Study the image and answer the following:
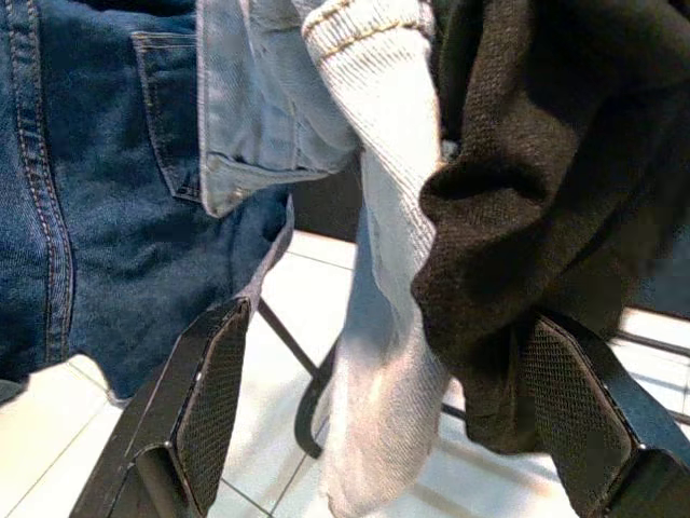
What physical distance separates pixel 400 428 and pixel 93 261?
0.681ft

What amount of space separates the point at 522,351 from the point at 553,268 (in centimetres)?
2.0

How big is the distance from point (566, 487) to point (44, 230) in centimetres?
26.2

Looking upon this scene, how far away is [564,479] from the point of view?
9.1cm

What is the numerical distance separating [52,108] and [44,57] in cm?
2.4

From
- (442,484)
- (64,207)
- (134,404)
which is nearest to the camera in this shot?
(134,404)

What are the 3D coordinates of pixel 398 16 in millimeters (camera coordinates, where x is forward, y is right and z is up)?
(88, 11, 47)

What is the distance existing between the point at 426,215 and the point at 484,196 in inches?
0.54

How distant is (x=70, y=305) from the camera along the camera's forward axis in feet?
0.809

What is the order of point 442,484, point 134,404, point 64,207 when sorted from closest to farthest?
point 134,404, point 64,207, point 442,484

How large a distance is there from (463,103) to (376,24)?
0.077 feet

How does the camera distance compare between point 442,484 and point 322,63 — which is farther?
point 442,484

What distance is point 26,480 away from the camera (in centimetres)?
90.6

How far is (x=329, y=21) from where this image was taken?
0.293 feet

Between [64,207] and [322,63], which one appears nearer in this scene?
[322,63]

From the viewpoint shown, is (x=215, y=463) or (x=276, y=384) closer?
(x=215, y=463)

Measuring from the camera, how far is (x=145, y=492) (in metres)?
0.068

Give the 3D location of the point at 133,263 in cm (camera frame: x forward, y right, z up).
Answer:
(26.3, -12.6, -0.7)

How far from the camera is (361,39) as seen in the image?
0.291ft

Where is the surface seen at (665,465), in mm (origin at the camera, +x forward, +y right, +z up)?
(67, 49, -33)

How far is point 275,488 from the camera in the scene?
0.776m

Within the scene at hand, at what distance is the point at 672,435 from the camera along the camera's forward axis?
70mm

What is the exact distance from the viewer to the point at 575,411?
0.084 metres
